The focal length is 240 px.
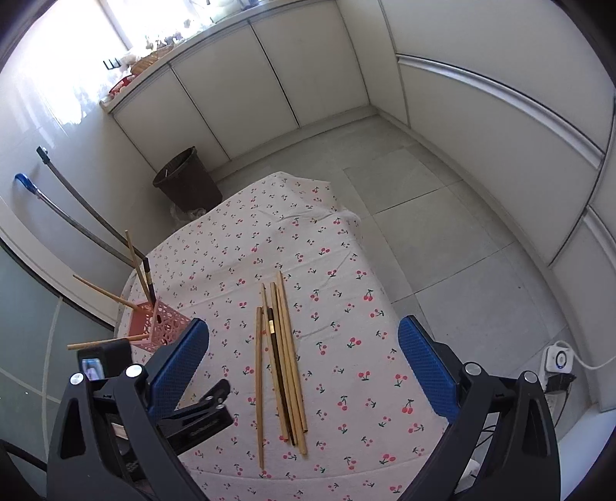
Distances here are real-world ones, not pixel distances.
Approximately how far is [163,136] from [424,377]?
1.34 meters

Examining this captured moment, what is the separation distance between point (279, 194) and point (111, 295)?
387 millimetres

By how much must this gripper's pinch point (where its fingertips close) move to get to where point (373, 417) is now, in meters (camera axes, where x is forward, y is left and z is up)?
(0.085, -0.077, -0.147)

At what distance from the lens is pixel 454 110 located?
0.48m

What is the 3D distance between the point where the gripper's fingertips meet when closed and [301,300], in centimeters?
21.4

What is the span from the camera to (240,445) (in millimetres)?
236

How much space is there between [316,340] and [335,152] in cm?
94.1

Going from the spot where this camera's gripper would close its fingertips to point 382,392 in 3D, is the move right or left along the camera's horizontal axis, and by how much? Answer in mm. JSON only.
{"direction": "right", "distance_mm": 89}

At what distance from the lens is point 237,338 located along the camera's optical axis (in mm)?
340

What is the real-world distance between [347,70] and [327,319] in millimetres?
1163

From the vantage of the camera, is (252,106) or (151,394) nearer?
(151,394)

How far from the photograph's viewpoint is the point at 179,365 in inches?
3.14

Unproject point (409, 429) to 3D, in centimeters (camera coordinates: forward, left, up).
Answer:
(19.0, -11.7, -19.2)

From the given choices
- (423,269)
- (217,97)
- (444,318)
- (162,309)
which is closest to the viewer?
(162,309)

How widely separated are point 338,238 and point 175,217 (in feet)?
3.09

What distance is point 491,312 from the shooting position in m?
0.43

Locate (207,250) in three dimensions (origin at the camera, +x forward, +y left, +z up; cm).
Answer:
(48.1, 20.8, 0.9)

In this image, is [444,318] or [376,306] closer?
[376,306]

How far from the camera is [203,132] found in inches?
39.64

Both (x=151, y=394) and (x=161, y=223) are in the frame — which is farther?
(x=161, y=223)

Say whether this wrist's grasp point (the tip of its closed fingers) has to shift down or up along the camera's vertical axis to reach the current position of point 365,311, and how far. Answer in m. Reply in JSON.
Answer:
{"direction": "down", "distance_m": 0.038}

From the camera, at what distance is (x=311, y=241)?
402 millimetres

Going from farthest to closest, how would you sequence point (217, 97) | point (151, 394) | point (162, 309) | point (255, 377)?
point (217, 97) > point (162, 309) > point (255, 377) > point (151, 394)

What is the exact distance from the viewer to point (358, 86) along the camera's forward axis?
971 millimetres

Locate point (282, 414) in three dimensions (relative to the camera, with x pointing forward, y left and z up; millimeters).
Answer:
(247, 27, -200)

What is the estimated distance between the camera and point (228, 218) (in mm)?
521

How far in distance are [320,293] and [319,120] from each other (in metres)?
1.08
